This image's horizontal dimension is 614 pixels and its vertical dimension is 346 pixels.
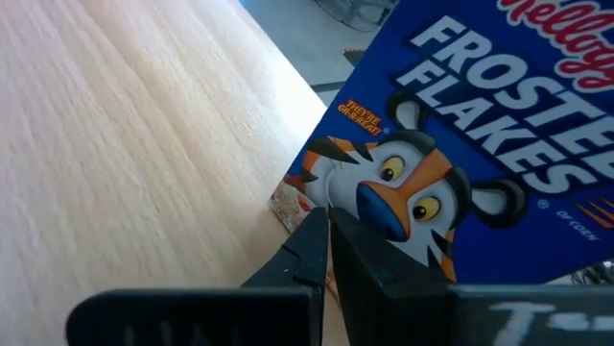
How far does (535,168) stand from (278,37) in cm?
240.5

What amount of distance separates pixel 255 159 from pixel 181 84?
5.8 cm

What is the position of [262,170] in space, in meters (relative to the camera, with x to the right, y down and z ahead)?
(-0.021, 0.000, 0.151)

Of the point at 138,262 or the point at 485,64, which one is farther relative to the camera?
the point at 138,262

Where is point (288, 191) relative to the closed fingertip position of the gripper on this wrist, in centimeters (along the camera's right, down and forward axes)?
(-1.8, -0.9, 2.2)

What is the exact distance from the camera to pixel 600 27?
62 millimetres

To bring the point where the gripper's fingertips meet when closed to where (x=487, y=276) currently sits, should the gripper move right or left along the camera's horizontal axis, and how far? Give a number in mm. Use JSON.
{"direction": "right", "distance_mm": 40}

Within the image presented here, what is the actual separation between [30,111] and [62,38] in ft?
0.164

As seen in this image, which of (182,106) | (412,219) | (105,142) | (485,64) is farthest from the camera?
(182,106)

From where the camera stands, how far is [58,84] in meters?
0.132

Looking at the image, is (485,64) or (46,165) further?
(46,165)

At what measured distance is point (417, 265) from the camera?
0.066 metres

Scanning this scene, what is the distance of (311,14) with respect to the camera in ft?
9.054

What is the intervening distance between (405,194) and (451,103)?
0.030m

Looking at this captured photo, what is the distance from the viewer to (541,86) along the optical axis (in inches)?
2.73

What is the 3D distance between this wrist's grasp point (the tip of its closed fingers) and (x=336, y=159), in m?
0.022

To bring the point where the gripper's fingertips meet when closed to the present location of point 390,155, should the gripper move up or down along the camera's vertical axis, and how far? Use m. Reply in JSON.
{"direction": "up", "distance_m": 0.023}

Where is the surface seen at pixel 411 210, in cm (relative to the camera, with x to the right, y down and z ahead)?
(3.3, 1.3, 9.6)

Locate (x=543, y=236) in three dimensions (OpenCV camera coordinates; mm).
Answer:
(58, 16, 75)

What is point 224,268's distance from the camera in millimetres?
115

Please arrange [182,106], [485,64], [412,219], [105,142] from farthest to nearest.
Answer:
[182,106] > [105,142] > [412,219] > [485,64]

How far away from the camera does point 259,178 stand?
0.148 meters

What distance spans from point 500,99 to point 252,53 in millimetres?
169

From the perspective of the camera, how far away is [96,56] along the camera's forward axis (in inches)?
5.94

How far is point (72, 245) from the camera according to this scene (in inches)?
3.90

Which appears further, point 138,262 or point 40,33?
point 40,33

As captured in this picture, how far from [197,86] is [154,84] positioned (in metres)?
0.021
